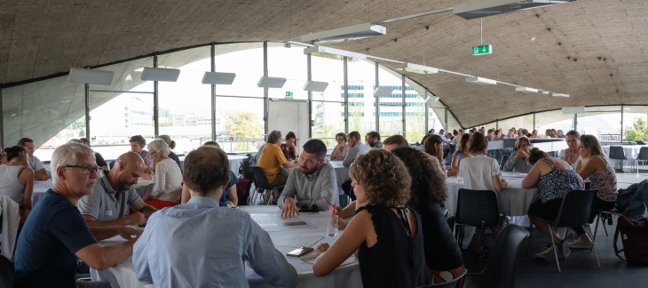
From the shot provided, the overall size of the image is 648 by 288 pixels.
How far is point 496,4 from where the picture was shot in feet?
15.8

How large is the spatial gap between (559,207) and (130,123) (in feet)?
37.2

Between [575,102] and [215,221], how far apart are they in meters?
25.1

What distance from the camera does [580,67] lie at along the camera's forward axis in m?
19.9

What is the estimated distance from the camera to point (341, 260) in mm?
2291

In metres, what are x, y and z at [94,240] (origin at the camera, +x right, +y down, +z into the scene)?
(-1.01, 0.42, 2.24)

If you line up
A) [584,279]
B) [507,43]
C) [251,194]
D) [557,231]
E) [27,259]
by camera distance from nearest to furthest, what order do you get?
[27,259] < [584,279] < [557,231] < [251,194] < [507,43]

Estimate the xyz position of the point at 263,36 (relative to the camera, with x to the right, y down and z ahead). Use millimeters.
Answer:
(-1725, -3060, 14523)

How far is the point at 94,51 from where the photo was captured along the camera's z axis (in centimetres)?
1126

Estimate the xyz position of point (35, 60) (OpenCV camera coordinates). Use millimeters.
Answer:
(-5848, -1698, 10359)

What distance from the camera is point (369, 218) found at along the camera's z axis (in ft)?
7.52

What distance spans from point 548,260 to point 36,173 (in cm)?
596

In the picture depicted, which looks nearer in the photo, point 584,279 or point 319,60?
point 584,279

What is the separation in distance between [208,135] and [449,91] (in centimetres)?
1219

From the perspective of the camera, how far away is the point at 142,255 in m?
2.01

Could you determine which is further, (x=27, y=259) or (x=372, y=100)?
(x=372, y=100)

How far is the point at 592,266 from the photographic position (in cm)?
505

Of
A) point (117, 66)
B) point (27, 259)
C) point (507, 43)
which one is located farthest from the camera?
point (507, 43)

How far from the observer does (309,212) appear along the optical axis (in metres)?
3.73

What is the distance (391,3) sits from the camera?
12.1 m

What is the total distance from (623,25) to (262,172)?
41.9 feet

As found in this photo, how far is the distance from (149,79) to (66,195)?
9.34 meters

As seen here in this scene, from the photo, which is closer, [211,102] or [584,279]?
[584,279]
